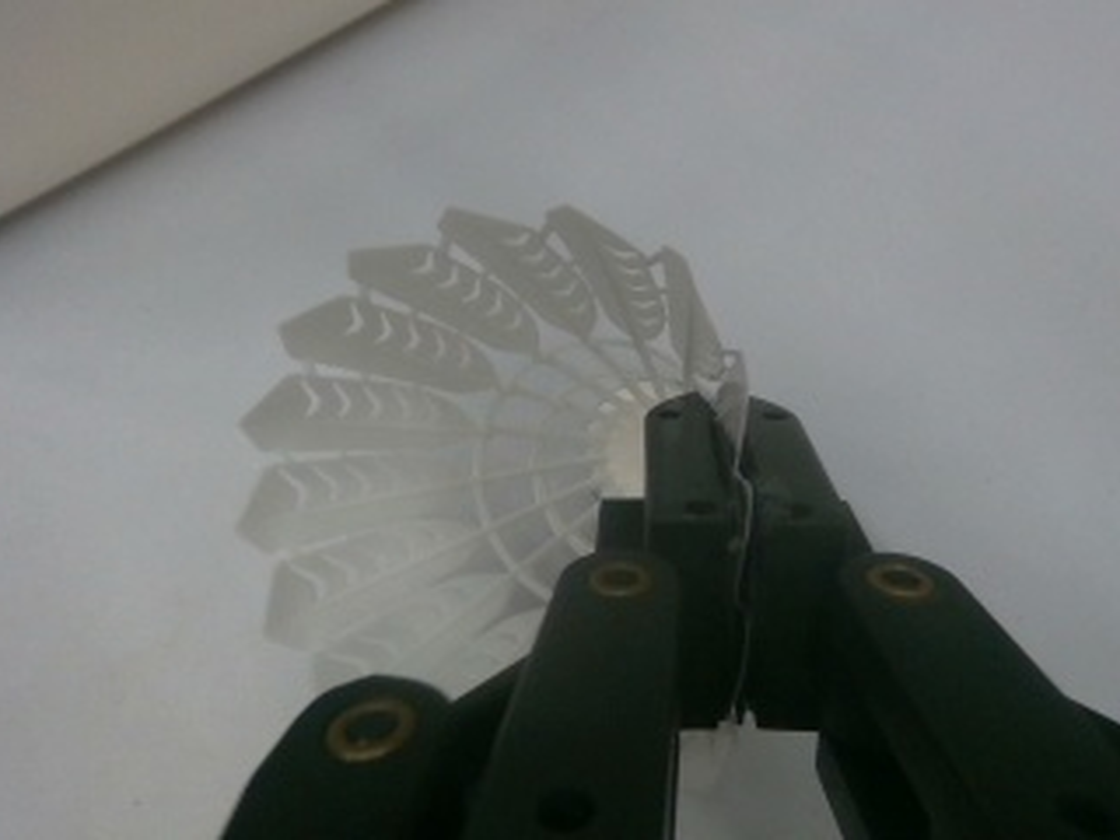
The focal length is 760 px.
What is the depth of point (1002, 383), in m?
0.172
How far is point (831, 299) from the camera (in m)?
0.176
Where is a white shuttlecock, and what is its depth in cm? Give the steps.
Pixel: (453, 428)
Opposite edges: (267, 627), (638, 250)
Apparent size = sqrt((638 - 267)^2 + (627 - 250)^2) = 529 px
Real size: about 10.8 cm
Depth = focal length * real size / apparent size = 760 * 10.8 / 529 = 15.5 cm
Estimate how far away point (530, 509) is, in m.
0.145
